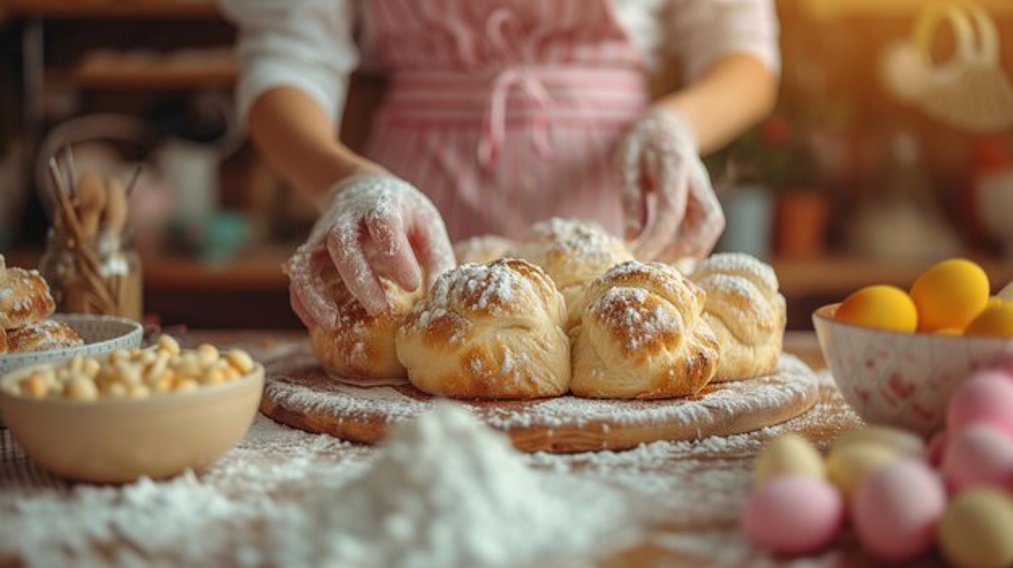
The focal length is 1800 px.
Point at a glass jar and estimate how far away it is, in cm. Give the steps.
Position in the image: (109, 279)
Opposite edges: (42, 258), (143, 290)
Size in pixels = √((143 - 42)² + (290 - 258)²) = 106 px
Actual size ≈ 7.6 cm
Distance from the camera = focal length × actual size / size in pixels = 1800 × 7.6 / 106 = 129.1 cm
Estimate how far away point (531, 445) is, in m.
1.08
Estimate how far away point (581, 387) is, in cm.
114.9
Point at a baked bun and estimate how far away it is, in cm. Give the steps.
Position in the image: (487, 334)
Opposite edges: (397, 342), (562, 327)
Size in pixels = √((562 - 397)² + (342 - 327)²) = 166 px
Actual size ≈ 10.5 cm
Distance from the camera = focal length × actual size / size in pixels = 1800 × 10.5 / 166 = 113.9 cm
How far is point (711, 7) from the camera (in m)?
1.58
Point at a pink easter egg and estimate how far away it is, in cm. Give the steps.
Position in the image: (793, 515)
Opposite edges: (741, 523), (843, 507)
Size in pixels = √((843 - 741)² + (523 - 507)²) = 103 px
Actual size ≈ 5.2 cm
Distance from the camera = focal length × actual size / size in pixels = 1800 × 5.2 / 103 = 90.9 cm
